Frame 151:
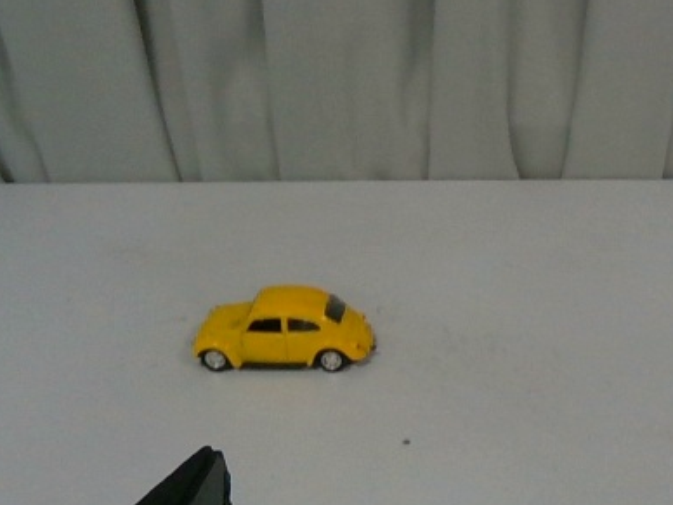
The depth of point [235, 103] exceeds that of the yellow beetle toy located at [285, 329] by 231 mm.
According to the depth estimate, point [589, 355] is 471 mm from the camera.
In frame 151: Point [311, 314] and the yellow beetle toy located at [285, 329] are 19 mm apart.
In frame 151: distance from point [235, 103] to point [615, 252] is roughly 380 mm
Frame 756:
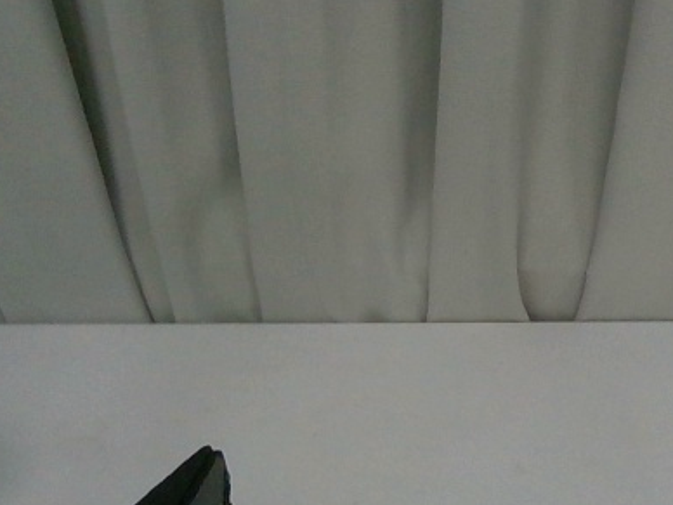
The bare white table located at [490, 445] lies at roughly 449 mm from the camera.
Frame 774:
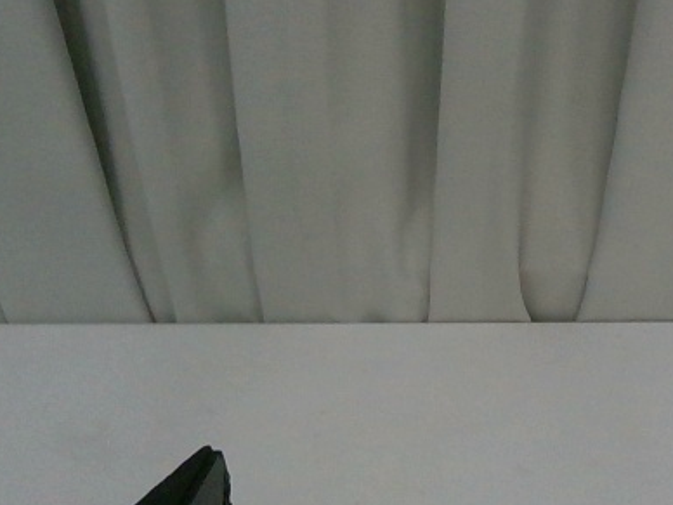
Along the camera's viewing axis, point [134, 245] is 584 mm out.
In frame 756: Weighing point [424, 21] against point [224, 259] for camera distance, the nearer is point [424, 21].
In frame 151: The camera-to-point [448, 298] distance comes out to 549 mm.
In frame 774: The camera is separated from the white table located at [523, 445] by 446 mm.
